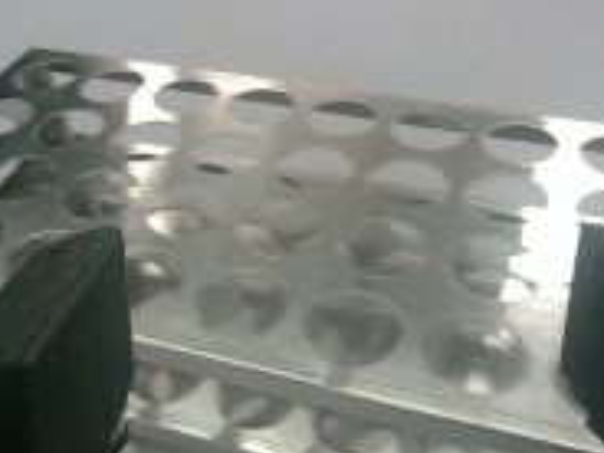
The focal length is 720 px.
| distance from camera to the spot at 1,326 | 7.5 cm |
| 3D distance between the spot at 589,70 and the spot at 530,283 | 23.9 cm |
| camera-to-spot at 343,106 distance | 19.9 cm |
| real distance the spot at 316,205 to the spot at 343,106 | 4.5 cm |
| depth order the spot at 530,283 vs the spot at 589,70 - farther | The spot at 589,70 |
| the spot at 503,287 to the spot at 1,326 straight line | 9.9 cm |
